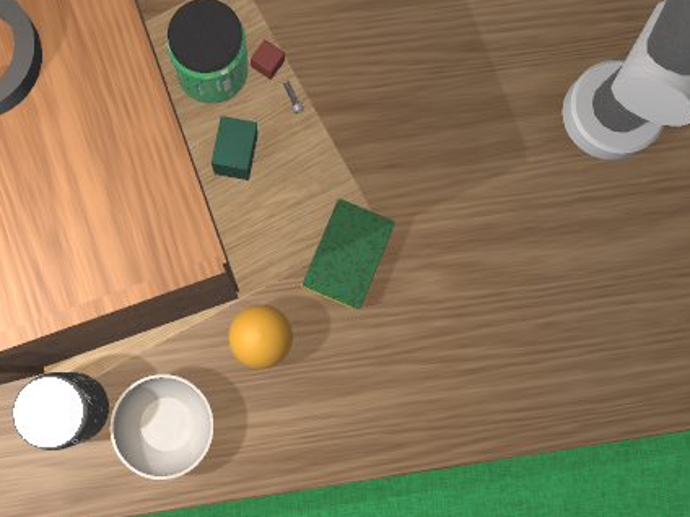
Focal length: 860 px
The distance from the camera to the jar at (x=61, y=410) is 79 centimeters.
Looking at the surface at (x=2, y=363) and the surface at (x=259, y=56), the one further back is the surface at (x=259, y=56).
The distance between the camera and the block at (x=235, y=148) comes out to 89 centimeters.
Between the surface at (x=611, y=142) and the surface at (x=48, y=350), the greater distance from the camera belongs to the surface at (x=611, y=142).
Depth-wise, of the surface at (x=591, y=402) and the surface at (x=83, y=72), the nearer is the surface at (x=83, y=72).
